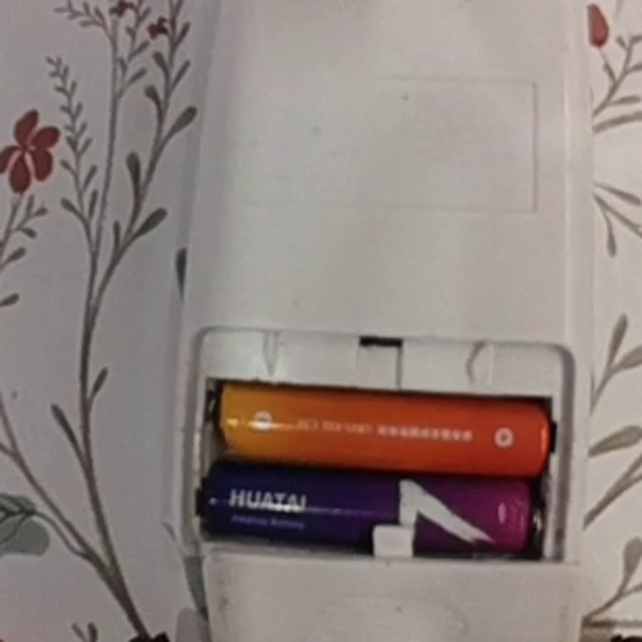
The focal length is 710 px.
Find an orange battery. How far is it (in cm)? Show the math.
Location: (382, 430)
Opposite edges: (219, 422), (552, 441)
Size in the image = √((552 − 219)² + (441 − 422)²) = 334 px
Actual size ≈ 4.2 cm
Depth = focal length × actual size ÷ size in the image = 710 × 4.2 ÷ 334 = 8.9 cm
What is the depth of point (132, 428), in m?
0.106
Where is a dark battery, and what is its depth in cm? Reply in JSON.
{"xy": [353, 509], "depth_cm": 8.8}
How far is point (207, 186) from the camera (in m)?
0.092
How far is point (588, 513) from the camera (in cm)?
9.9
